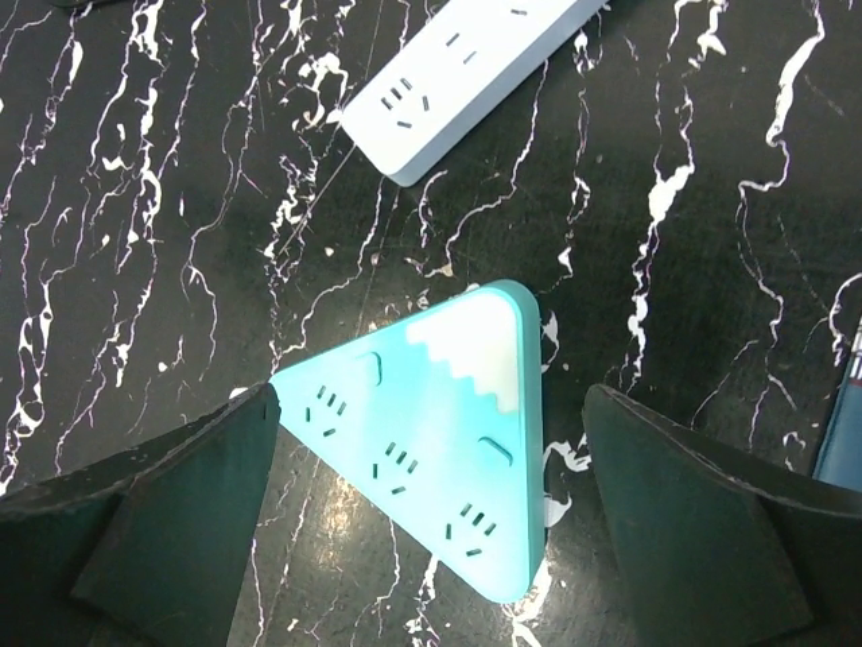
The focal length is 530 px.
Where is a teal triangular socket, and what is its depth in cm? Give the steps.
Position in the image: (420, 410)
Opposite edges: (393, 325), (509, 602)
Size in pixels = sqrt((509 - 393)^2 + (602 - 325)^2) = 300 px
Actual size: about 12.7 cm
Depth = focal length * actual size / size in pixels = 530 * 12.7 / 300 = 22.4 cm
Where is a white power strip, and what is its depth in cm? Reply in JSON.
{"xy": [477, 47], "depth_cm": 23.7}
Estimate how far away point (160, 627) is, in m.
0.087
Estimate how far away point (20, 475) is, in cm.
33.9
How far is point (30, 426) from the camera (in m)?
0.338
